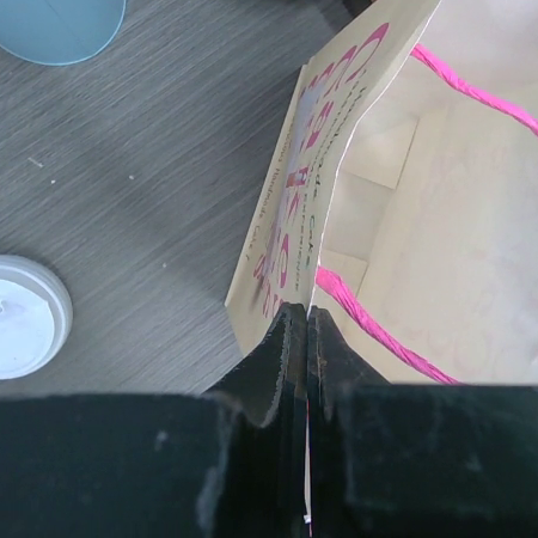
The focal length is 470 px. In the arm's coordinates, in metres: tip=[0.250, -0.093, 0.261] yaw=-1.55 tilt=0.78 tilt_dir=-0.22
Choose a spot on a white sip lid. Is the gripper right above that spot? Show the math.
White sip lid: at (1, 311)
Going straight down, the gripper lands at: (240, 242)
Offset right in the image ≈ -0.168 m
Offset up in the image ≈ -0.041 m
Image right, in the arm's axes = (cos(yaw), sin(yaw)) = (cos(-1.55), sin(-1.55)) = (0.021, -1.000)
Image up, in the arm's axes = (-sin(yaw), cos(yaw)) = (1.000, 0.021)
Move = offset right × image right + offset up × image up = -0.168 × (0.021, -1.000) + (-0.041) × (1.000, 0.021) = (-0.045, 0.167) m
Target = tip + move = (0.250, -0.093) + (-0.045, 0.167) = (0.205, 0.074) m
Length of the move = √((-0.045)² + 0.167²) = 0.173 m
Lined up (within 0.02 m)? 0.173 ≥ 0.02, so no
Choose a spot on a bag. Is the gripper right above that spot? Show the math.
Bag: at (403, 187)
Going straight down, the gripper lands at: (240, 242)
Offset right in the image ≈ 0.088 m
Offset up in the image ≈ 0.043 m
Image right, in the arm's axes = (cos(yaw), sin(yaw)) = (cos(-1.55), sin(-1.55)) = (0.021, -1.000)
Image up, in the arm's axes = (-sin(yaw), cos(yaw)) = (1.000, 0.021)
Move = offset right × image right + offset up × image up = 0.088 × (0.021, -1.000) + 0.043 × (1.000, 0.021) = (0.045, -0.087) m
Target = tip + move = (0.250, -0.093) + (0.045, -0.087) = (0.295, -0.180) m
Length of the move = √(0.045² + (-0.087)²) = 0.098 m
Lined up (within 0.02 m)? 0.098 ≥ 0.02, so no
